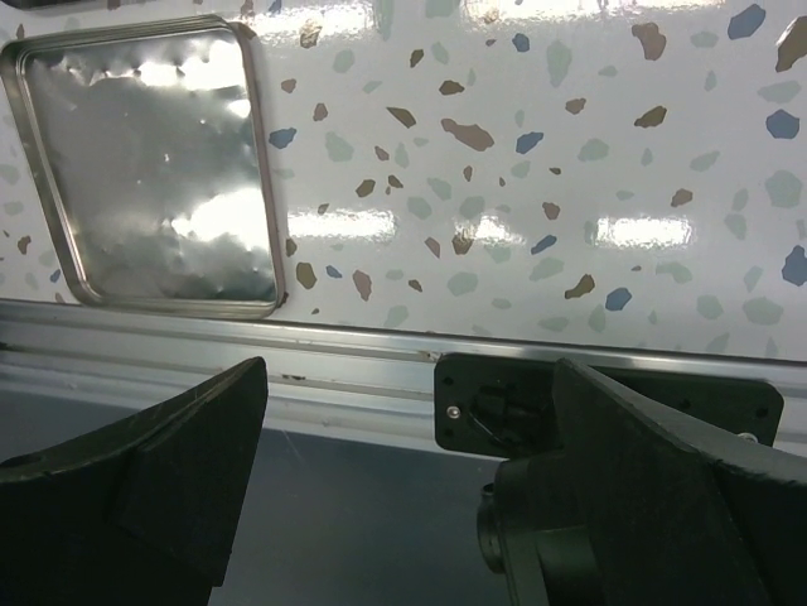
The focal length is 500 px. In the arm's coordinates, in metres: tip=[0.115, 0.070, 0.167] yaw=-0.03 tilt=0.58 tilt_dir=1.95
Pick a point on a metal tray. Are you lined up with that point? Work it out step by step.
Metal tray: pixel (139, 116)
Spot straight below the gripper: (482, 250)
Gap right in the picture ~ -0.229 m
Gap up in the picture ~ 0.078 m
Picture right, in the arm's axes = (cos(yaw), sin(yaw)) = (cos(-0.03), sin(-0.03)) = (1.000, -0.030)
Picture up, in the arm's axes = (-sin(yaw), cos(yaw)) = (0.030, 1.000)
Move = gap right * picture right + gap up * picture up = -0.229 * (1.000, -0.030) + 0.078 * (0.030, 1.000) = (-0.227, 0.085) m
Target = tip + move = (0.115, 0.070) + (-0.227, 0.085) = (-0.112, 0.155) m
Length of the move = sqrt((-0.227)**2 + 0.085**2) = 0.242 m
Lined up (within 0.02 m)? 0.242 >= 0.02, so no
